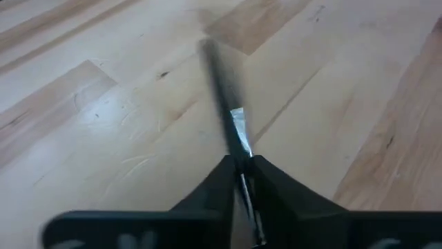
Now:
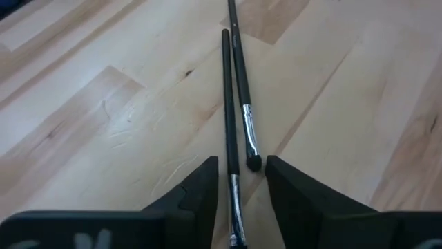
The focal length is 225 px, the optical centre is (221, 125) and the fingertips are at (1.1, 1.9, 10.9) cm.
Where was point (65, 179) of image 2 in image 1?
[21, 166]
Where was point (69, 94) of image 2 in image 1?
[41, 83]
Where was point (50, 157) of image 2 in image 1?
[9, 143]
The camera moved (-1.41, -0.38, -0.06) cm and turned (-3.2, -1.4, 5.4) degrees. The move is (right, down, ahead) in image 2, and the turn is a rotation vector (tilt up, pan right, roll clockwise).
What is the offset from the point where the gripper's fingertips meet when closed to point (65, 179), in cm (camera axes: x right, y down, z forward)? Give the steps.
Same point in image 1: (21, 166)
Lens distortion: small
Without the rotation = (21, 166) rotated by (3.2, 1.4, -5.4) degrees = (37, 170)
Shift in x = 37 - 65 = -28 px
Pixels from centre = 37 - 221 = -184 px
Depth = (focal length · move right - pixels from centre · move ahead) / shift = (225 · (-1.41) - (-184) · (-0.06)) / (-28) = (-317.25 - 11.04) / (-28) = -328.29 / (-28) = 11.7 cm
Right of the camera = (x - centre x) · depth / focal length = (65 - 221) · 11.7 / 225 = -8.1 cm
Down from the camera = (y - centre y) · depth / focal length = (179 - 125) · 11.7 / 225 = 2.8 cm
From the fingertips = (right, down, depth) - fingertips = (-8.1, 2.8, 11.7) - (1.1, 1.9, 10.9) = (-9.2, 0.9, 0.8) cm
Between the fingers? no
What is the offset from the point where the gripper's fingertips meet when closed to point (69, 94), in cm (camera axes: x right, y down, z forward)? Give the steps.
Same point in image 1: (41, 83)
Lens distortion: small
Without the rotation = (41, 83) rotated by (3.2, 1.4, -5.4) degrees = (44, 88)
Shift in x = 44 - 69 = -25 px
Pixels from centre = 44 - 221 = -177 px
Depth = (focal length · move right - pixels from centre · move ahead) / shift = (225 · (-1.41) - (-177) · (-0.06)) / (-25) = (-317.25 - 10.62) / (-25) = -327.87 / (-25) = 13.1 cm
Right of the camera ≈ -9.0 cm
Down from the camera ≈ -1.8 cm
From the fingertips = (right, down, depth) - fingertips = (-9.0, -1.8, 13.1) - (1.1, 1.9, 10.9) = (-10.1, -3.7, 2.2) cm
Between the fingers? no
